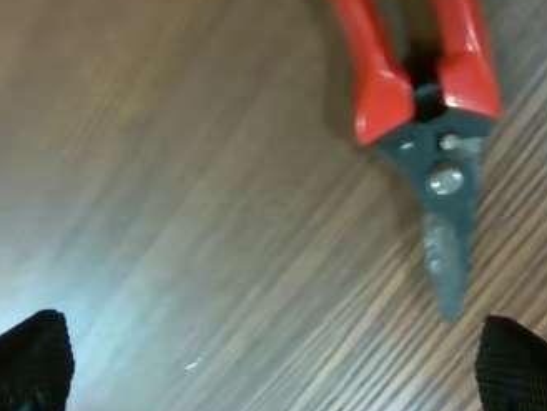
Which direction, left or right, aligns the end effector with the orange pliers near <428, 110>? right
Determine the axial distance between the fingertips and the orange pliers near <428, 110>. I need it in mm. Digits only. 107
